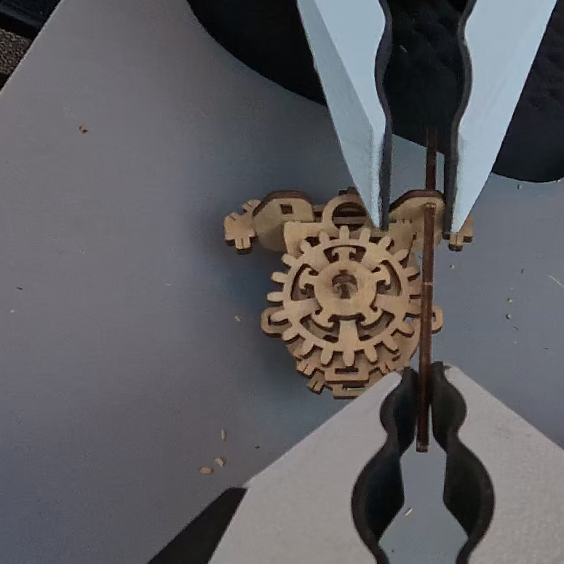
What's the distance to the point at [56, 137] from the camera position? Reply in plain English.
The point at [56, 137] has a depth from the camera of 22.1 cm.

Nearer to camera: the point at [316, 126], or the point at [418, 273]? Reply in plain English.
Of the point at [316, 126] and the point at [418, 273], the camera is closer to the point at [418, 273].

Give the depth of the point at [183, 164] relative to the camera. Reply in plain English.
The distance from the camera to the point at [183, 164] is 22.7 cm.

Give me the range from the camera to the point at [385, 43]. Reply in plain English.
The distance from the camera to the point at [385, 43] is 17.2 cm.

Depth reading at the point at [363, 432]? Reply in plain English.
The scene depth at the point at [363, 432] is 10.6 cm.

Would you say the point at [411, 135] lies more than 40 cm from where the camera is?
No

